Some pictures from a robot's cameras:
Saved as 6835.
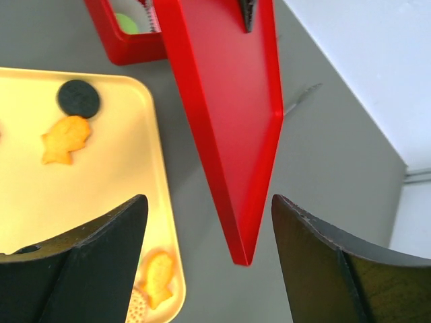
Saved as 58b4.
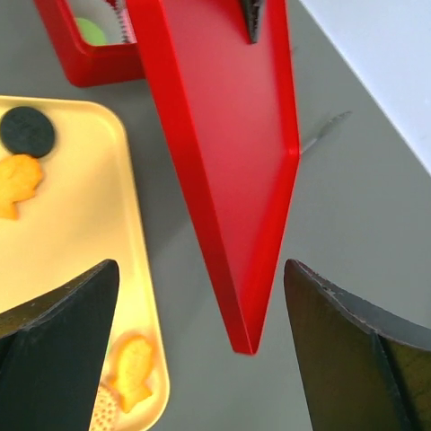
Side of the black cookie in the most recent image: left.
